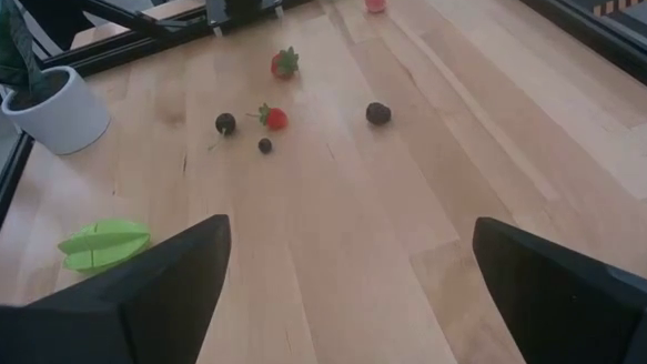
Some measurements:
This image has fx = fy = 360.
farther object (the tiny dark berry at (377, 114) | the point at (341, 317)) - The tiny dark berry at (377, 114).
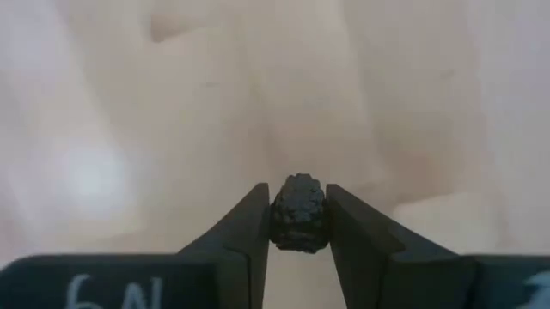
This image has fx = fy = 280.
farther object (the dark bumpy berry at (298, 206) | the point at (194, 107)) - The point at (194, 107).
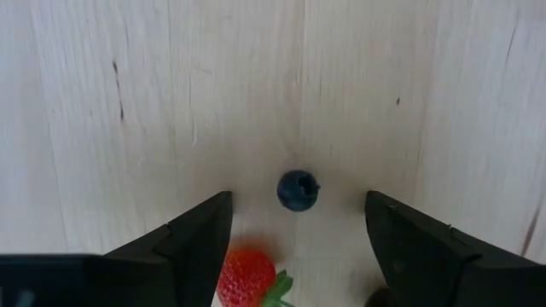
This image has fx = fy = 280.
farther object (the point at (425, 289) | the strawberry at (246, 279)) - The strawberry at (246, 279).
